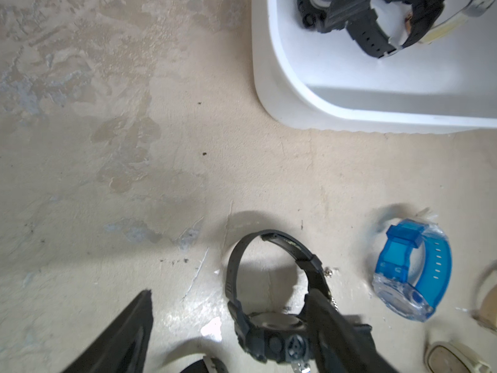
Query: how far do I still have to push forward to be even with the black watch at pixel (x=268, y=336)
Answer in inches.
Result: 0.5 inches
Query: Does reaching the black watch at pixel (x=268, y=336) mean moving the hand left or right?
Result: right
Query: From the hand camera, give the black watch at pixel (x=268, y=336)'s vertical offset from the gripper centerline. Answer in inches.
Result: 1.9 inches down
